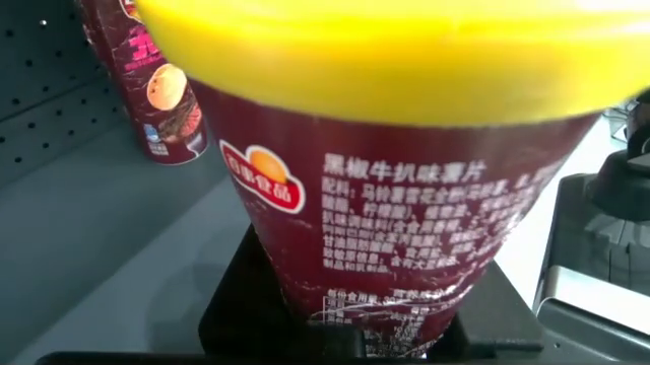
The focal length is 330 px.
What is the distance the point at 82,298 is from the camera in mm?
245

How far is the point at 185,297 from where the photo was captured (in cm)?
25.6

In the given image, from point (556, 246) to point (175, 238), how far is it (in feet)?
1.498

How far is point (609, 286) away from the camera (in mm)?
395

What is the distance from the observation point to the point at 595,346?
36.9cm

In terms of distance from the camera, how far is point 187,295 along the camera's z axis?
0.844ft

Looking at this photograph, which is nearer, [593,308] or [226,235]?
[226,235]

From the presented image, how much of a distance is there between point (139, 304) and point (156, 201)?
0.329 feet

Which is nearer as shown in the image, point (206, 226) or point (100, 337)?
point (100, 337)

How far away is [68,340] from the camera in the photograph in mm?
225

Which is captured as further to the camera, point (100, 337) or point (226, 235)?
point (226, 235)

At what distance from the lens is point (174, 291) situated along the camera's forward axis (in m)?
0.258

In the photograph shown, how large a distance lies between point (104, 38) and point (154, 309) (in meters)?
0.206

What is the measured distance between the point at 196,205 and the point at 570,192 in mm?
522

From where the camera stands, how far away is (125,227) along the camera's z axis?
289 mm

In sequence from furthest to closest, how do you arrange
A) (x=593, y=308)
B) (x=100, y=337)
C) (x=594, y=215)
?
(x=594, y=215), (x=593, y=308), (x=100, y=337)

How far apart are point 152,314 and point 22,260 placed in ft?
0.379

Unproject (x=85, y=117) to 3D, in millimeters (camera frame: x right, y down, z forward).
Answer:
(-244, -70, 339)

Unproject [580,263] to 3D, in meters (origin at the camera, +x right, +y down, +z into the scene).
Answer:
(0.318, 0.097, 0.418)

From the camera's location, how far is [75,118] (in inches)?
13.01

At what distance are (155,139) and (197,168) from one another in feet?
0.161

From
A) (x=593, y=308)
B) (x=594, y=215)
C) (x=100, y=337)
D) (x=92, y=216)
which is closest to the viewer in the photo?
(x=100, y=337)

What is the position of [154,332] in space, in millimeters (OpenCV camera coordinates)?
(-121, 104, 236)
